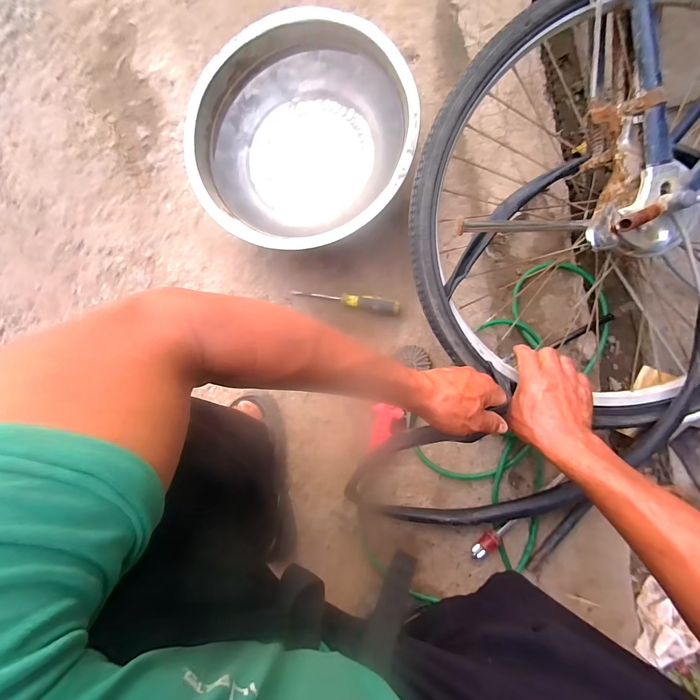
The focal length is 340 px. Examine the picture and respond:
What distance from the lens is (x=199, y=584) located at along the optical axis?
375 millimetres

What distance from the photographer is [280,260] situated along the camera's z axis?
2.094 ft

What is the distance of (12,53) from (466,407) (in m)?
1.23

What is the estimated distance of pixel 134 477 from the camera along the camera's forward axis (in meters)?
0.16

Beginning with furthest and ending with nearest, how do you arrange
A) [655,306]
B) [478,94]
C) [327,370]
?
[655,306], [478,94], [327,370]

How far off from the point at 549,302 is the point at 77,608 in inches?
25.33

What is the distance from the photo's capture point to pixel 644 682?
23.2 cm

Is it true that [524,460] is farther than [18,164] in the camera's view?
No

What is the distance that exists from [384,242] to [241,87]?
1.236 ft

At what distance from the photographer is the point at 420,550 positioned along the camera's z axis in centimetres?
57.0

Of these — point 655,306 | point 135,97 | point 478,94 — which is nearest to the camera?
point 478,94

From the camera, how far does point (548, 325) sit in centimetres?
56.9

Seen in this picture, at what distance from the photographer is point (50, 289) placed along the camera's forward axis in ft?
2.42

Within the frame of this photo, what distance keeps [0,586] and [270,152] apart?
67.1cm

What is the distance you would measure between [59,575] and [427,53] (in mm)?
831

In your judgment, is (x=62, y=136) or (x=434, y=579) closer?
(x=434, y=579)

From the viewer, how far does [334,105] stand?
605mm

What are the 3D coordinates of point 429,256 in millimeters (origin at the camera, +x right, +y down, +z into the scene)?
(106, -124, 449)

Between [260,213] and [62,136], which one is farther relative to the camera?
[62,136]

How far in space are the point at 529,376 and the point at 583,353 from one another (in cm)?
19.3

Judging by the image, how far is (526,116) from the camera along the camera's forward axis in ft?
1.86

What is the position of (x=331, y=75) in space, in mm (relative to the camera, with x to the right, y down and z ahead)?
(-31, -471, 583)

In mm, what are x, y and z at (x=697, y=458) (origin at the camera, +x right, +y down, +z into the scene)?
(524, 165, 503)
